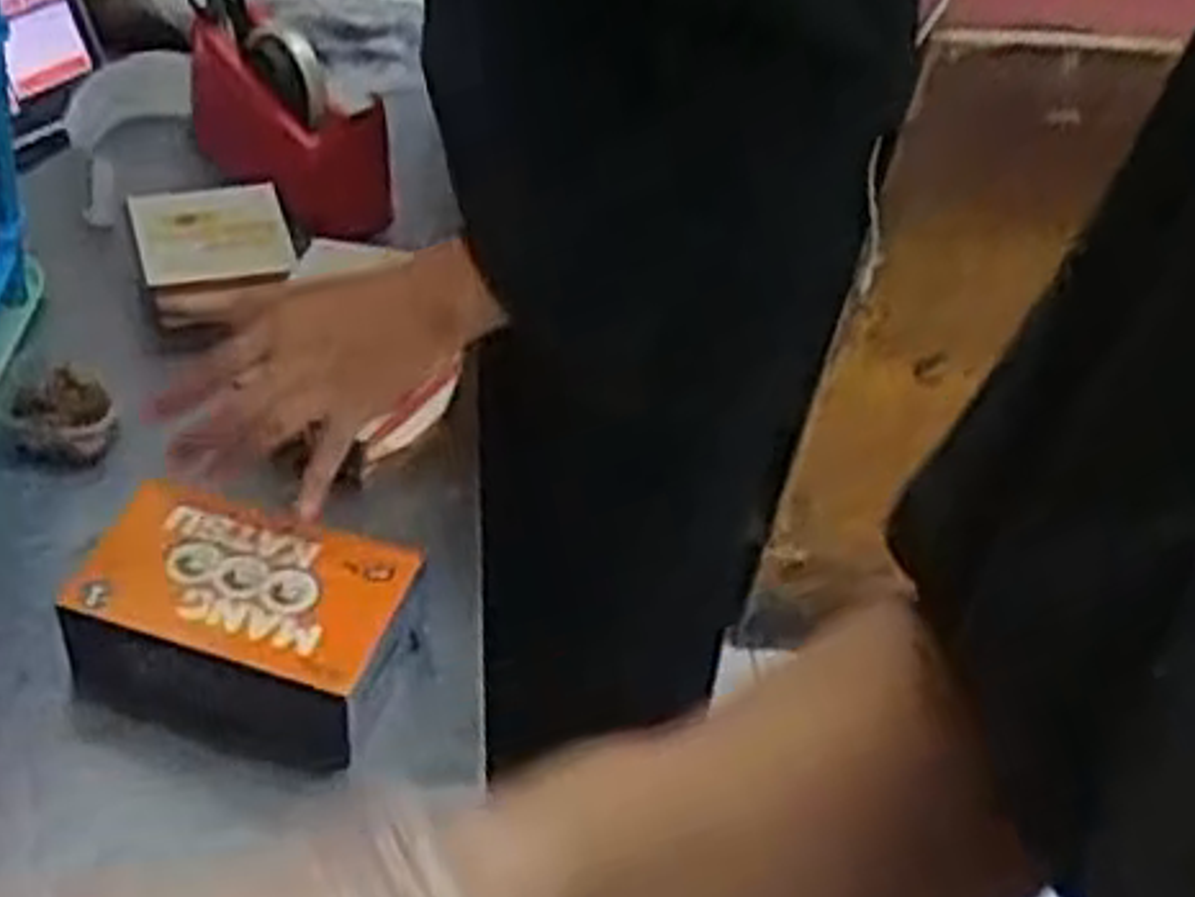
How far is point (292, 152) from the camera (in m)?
1.153
